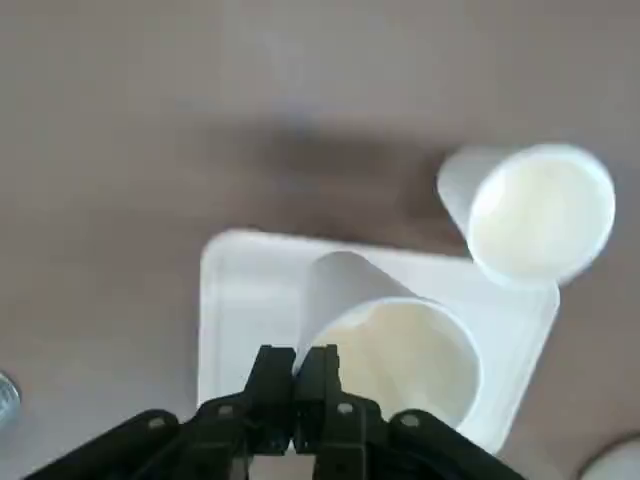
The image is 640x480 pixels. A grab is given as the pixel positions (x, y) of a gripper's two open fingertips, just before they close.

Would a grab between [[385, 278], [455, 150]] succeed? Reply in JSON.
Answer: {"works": false, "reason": "slips"}

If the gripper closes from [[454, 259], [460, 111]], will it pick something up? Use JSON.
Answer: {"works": false, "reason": "slips"}

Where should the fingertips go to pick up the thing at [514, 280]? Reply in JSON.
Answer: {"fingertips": [[472, 270], [564, 142]]}

